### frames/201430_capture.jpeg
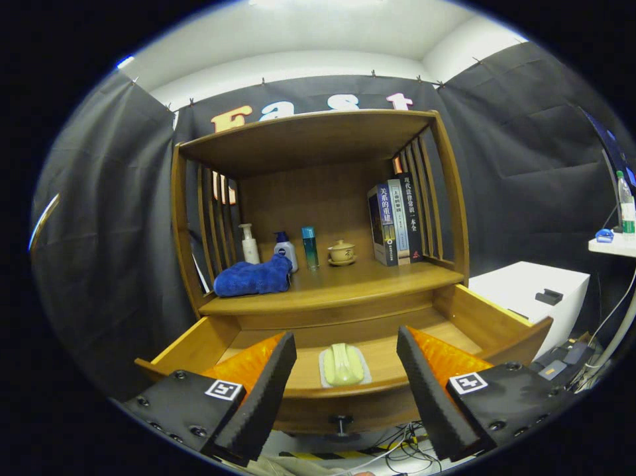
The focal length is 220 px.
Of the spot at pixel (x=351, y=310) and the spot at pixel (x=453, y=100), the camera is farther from the spot at pixel (x=453, y=100).
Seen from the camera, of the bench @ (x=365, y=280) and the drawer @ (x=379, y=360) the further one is the bench.
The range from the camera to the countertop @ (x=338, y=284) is 463 mm.
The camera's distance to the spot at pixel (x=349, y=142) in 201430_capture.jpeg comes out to 509 mm.
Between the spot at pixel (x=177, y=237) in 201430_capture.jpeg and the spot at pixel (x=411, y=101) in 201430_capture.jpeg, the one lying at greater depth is the spot at pixel (x=411, y=101) in 201430_capture.jpeg.
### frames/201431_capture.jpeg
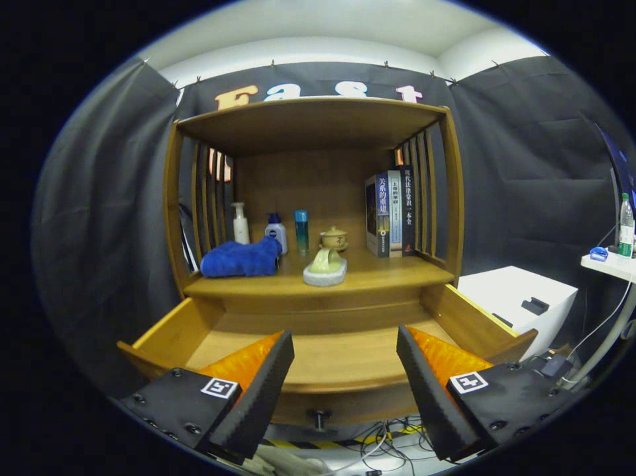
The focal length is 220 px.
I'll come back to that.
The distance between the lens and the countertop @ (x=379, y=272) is 436 mm.
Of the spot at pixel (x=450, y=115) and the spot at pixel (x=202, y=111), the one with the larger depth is the spot at pixel (x=202, y=111).
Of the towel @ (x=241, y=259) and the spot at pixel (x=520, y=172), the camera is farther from the spot at pixel (x=520, y=172).
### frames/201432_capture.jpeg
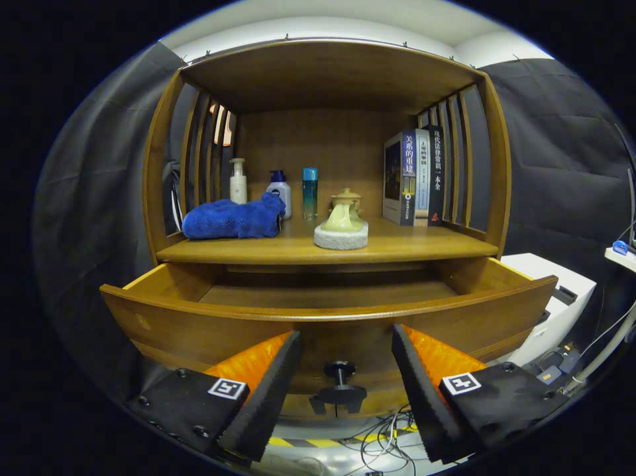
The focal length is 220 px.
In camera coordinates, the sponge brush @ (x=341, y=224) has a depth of 287 mm.
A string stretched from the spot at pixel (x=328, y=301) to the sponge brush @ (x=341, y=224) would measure 163 mm.
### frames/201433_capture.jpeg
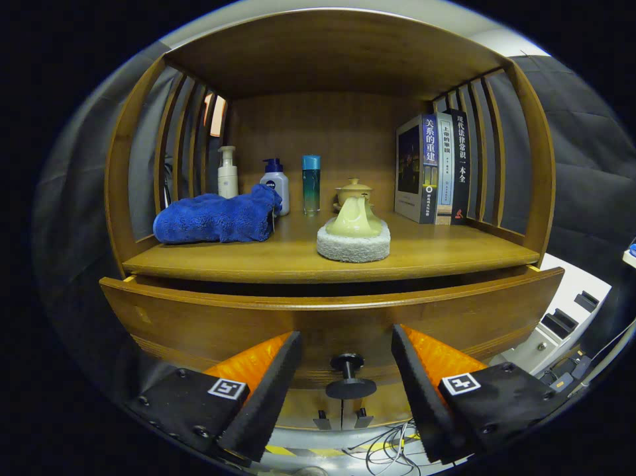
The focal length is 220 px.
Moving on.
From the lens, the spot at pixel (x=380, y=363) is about 140 mm away.
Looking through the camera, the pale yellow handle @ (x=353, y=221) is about 203 mm away.
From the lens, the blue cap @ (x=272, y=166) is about 437 mm away.
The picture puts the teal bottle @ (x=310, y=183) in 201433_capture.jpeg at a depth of 444 mm.
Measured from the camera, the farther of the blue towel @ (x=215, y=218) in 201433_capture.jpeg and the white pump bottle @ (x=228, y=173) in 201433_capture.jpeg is the white pump bottle.
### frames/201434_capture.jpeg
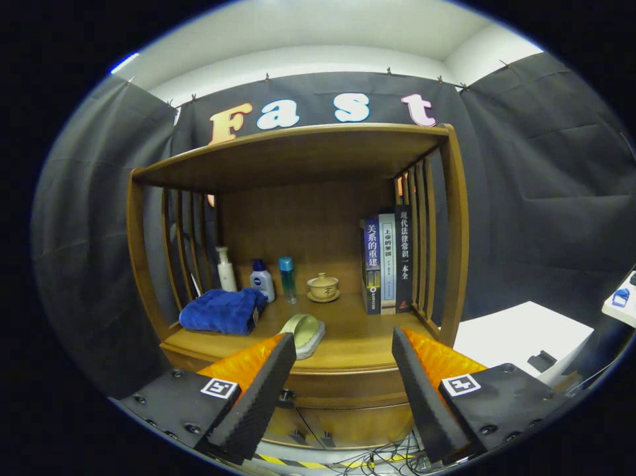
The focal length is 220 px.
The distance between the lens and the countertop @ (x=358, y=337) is 366 mm.
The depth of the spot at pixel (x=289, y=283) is 573 mm.
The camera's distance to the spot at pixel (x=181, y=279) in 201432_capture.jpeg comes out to 309 mm.
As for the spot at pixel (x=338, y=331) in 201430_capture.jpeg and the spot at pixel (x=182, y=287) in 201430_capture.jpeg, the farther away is the spot at pixel (x=182, y=287) in 201430_capture.jpeg.
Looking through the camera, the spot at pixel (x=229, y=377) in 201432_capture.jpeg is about 77 mm away.
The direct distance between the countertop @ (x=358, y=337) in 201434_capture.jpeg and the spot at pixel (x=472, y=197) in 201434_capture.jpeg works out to 1016 mm.
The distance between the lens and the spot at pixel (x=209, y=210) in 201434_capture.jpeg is 605 mm.
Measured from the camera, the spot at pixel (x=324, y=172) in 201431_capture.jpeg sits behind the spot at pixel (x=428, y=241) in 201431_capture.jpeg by 184 mm.
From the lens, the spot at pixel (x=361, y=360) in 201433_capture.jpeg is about 131 mm away.
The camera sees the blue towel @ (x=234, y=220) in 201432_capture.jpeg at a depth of 333 mm.
